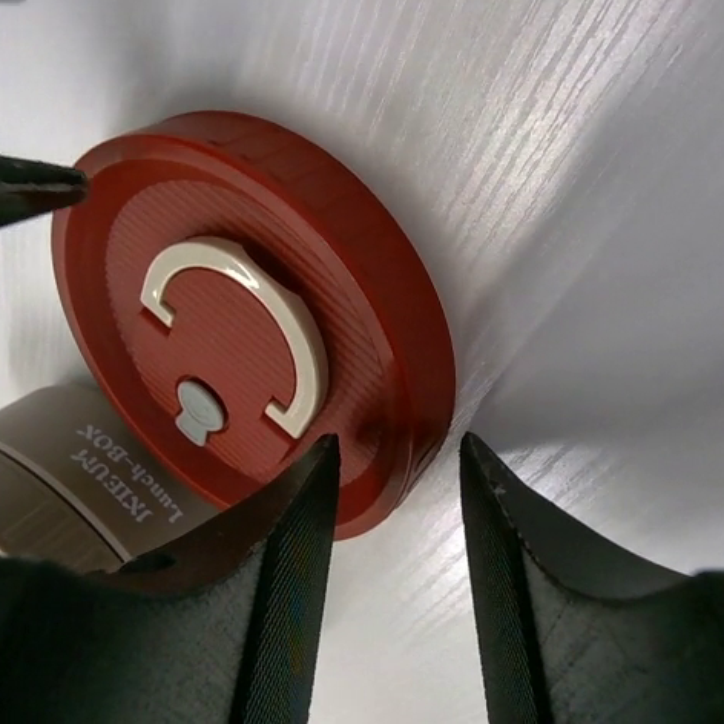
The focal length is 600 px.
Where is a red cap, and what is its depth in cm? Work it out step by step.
Pixel: (240, 283)
Endpoints: (122, 136), (397, 503)
Size in pixels = √((397 − 122)² + (503 − 136)²) = 459 px
Physical size ≈ 10.0 cm
Distance = focal length × physical size / size in pixels = 600 × 10.0 / 459 = 13.1 cm
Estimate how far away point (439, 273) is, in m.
0.129
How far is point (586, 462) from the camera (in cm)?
13.5
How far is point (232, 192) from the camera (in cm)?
12.7
